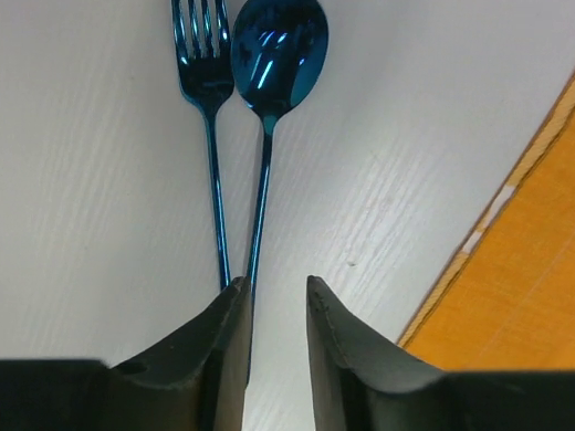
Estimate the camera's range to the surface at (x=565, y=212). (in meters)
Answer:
~0.237 meters
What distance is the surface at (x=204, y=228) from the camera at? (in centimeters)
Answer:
~21.6 centimeters
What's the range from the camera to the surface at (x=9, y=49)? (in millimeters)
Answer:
~177 millimeters
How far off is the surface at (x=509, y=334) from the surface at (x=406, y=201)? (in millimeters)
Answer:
~115 millimeters
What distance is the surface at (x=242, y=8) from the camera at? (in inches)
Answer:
~7.0 inches
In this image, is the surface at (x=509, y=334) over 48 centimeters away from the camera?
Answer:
no
